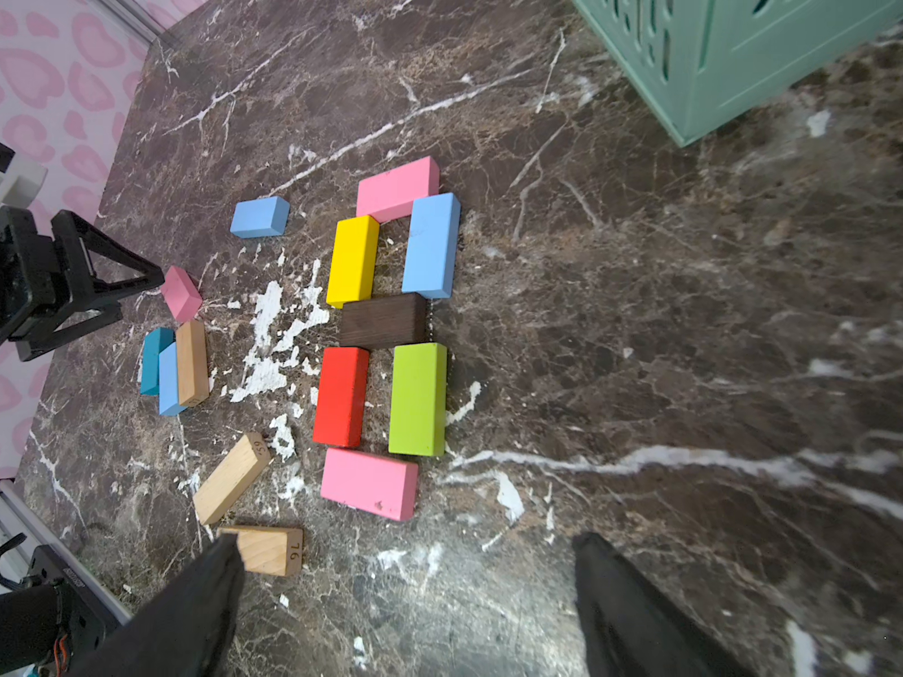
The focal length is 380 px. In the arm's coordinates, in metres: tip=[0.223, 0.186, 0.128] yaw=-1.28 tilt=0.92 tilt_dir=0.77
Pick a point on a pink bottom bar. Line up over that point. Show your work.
Pink bottom bar: at (368, 483)
Where the gripper would land: (529, 517)
Gap right in the picture ≈ -0.088 m
Gap up in the picture ≈ 0.014 m
Picture right, in the arm's axes = (cos(yaw), sin(yaw)) = (cos(-1.28), sin(-1.28)) = (0.287, -0.958)
Picture up, in the arm's axes = (-sin(yaw), cos(yaw)) = (0.958, 0.287)
Move = gap right · picture right + gap up · picture up = -0.088 · (0.287, -0.958) + 0.014 · (0.958, 0.287) = (-0.012, 0.088) m
Goal = tip + move = (0.223, 0.186) + (-0.012, 0.088) = (0.211, 0.274) m
Length of the move = √((-0.012)² + 0.088²) = 0.089 m
Lined up before moving (within 0.02 m)? 0.089 ≥ 0.02, so no
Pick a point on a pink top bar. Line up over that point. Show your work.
Pink top bar: at (397, 188)
Where the gripper would land: (529, 517)
Gap right in the picture ≈ -0.065 m
Gap up in the picture ≈ 0.195 m
Picture right, in the arm's axes = (cos(yaw), sin(yaw)) = (cos(-1.28), sin(-1.28)) = (0.287, -0.958)
Picture up, in the arm's axes = (-sin(yaw), cos(yaw)) = (0.958, 0.287)
Move = gap right · picture right + gap up · picture up = -0.065 · (0.287, -0.958) + 0.195 · (0.958, 0.287) = (0.168, 0.118) m
Goal = tip + move = (0.223, 0.186) + (0.168, 0.118) = (0.391, 0.304) m
Length of the move = √(0.168² + 0.118²) = 0.205 m
Lined up before moving (within 0.02 m)? 0.205 ≥ 0.02, so no
